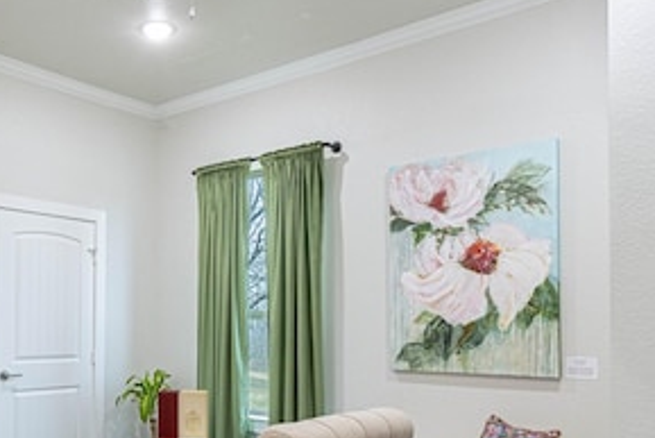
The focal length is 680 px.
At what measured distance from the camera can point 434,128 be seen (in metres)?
4.26

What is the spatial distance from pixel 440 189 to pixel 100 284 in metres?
2.53

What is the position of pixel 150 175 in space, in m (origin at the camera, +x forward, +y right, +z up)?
(5.49, -1.46, 0.35)

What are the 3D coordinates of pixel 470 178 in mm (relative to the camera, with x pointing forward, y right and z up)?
(4055, 743, 196)

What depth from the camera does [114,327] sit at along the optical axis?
498 centimetres

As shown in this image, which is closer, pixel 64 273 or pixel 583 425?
pixel 583 425

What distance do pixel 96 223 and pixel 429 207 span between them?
8.00 feet

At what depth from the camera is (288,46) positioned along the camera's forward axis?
451cm

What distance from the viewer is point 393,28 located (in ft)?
14.4

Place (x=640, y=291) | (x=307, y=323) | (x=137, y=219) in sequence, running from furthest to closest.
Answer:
(x=137, y=219)
(x=307, y=323)
(x=640, y=291)

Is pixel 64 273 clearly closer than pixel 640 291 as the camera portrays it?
No

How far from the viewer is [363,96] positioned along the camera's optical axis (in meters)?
4.55

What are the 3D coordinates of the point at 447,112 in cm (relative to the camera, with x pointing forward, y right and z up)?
(423, 64, 58)

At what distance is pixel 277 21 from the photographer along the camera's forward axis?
4.15m

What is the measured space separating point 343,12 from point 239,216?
1502 mm

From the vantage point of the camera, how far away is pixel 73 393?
4592 millimetres

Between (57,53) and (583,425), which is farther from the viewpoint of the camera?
(57,53)

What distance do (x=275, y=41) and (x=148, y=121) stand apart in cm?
160

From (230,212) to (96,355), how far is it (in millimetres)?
1471

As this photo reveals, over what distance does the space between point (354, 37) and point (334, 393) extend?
220 cm

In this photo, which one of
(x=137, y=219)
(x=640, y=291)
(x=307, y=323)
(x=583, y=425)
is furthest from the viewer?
(x=137, y=219)

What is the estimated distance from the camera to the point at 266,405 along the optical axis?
4596mm

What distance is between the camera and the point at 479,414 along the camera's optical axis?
12.6 feet
